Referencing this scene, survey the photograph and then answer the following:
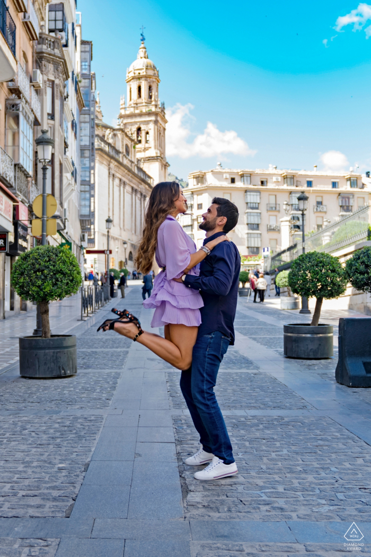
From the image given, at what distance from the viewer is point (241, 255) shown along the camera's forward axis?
248 ft

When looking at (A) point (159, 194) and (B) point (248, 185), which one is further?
(B) point (248, 185)

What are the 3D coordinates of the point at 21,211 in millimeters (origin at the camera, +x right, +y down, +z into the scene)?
(-5521, -2257, 19031)

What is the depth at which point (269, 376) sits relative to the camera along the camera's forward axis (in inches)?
297

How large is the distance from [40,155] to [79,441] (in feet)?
29.9

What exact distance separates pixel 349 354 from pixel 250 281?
25103mm

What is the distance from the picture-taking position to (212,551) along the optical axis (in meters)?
2.65

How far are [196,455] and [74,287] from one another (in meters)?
4.41

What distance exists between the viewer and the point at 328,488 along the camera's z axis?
11.4 feet

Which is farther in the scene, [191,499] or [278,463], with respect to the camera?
[278,463]

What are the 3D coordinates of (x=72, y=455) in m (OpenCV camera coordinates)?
(-0.82, 1.29, 4.11)

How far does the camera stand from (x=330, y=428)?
15.9 feet

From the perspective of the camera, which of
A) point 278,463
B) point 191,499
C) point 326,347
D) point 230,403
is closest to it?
point 191,499

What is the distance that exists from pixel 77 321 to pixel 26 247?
16.9 ft

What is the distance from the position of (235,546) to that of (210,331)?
1250mm

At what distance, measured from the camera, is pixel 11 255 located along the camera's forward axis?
19.7m

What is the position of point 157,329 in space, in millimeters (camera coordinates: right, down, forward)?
(-668, 1193, 13328)

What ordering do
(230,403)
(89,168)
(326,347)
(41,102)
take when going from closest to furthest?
1. (230,403)
2. (326,347)
3. (41,102)
4. (89,168)

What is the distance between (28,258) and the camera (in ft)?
25.5

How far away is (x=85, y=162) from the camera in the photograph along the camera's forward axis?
155 ft

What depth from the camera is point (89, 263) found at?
67.4 meters

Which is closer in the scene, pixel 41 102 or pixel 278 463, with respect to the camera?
pixel 278 463

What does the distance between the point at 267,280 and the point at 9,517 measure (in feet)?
114
